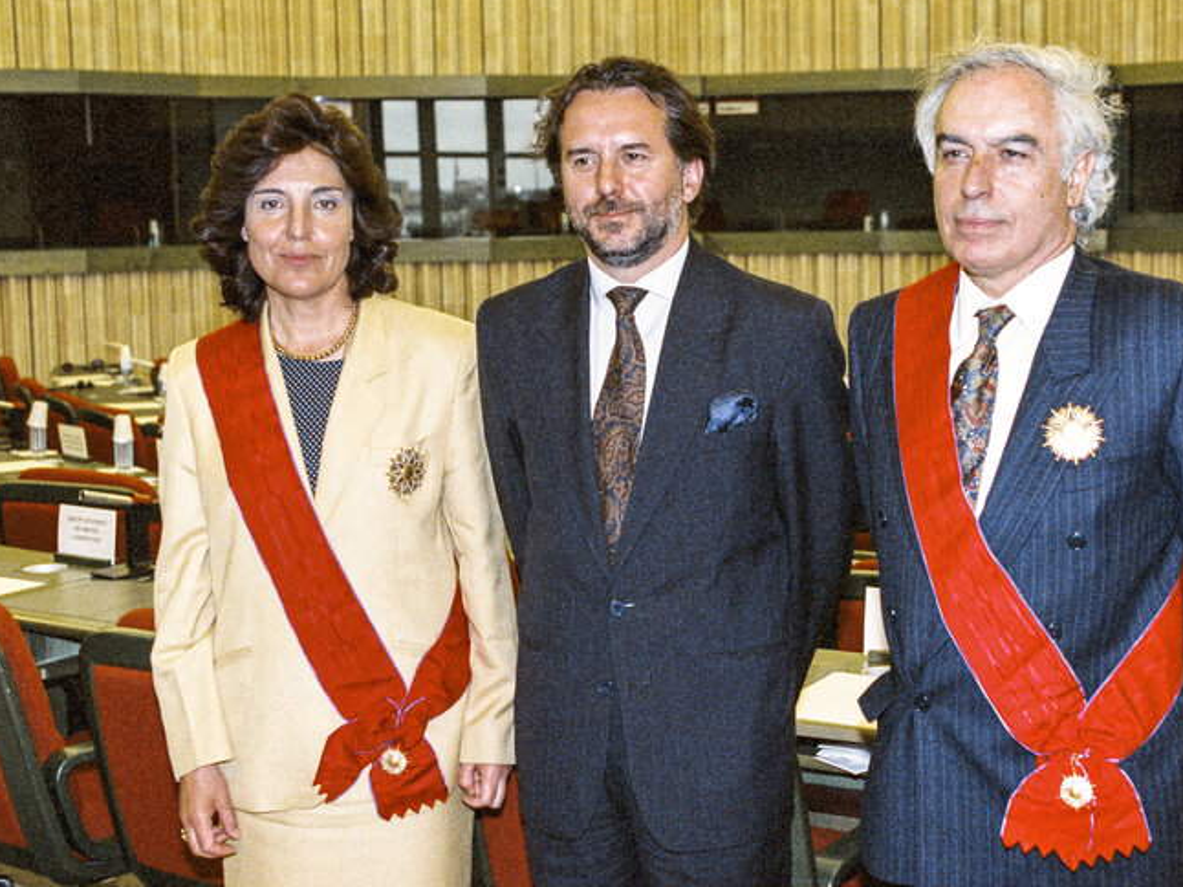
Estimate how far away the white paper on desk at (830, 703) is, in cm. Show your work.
Edge pixels: (796, 720), (869, 721)
Actual size ≈ 16.9 cm
Size in the image = sqrt((869 - 796)^2 + (721 - 720)^2) = 73 px
Focal length ≈ 1470 px
Depth = focal length * actual size / size in the image = 1470 * 16.9 / 73 = 340.3 cm
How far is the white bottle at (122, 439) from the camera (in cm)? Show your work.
Edge pixels: (123, 413), (122, 471)
Actual size ≈ 27.5 cm
Size in the image = sqrt((123 - 122)^2 + (471 - 413)^2) = 58 px
Depth = focal length * actual size / size in the image = 1470 * 27.5 / 58 = 697.0 cm
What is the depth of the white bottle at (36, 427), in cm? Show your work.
Edge pixels: (38, 399), (36, 454)
Actual size ≈ 28.8 cm
Size in the image = sqrt((38 - 36)^2 + (454 - 399)^2) = 55 px
Depth = focal length * actual size / size in the image = 1470 * 28.8 / 55 = 769.7 cm
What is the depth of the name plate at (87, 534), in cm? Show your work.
Edge pixels: (56, 534), (117, 534)
Actual size ≈ 19.7 cm
Size in the image = 117 - 56 = 61 px
Depth = focal length * actual size / size in the image = 1470 * 19.7 / 61 = 474.7 cm
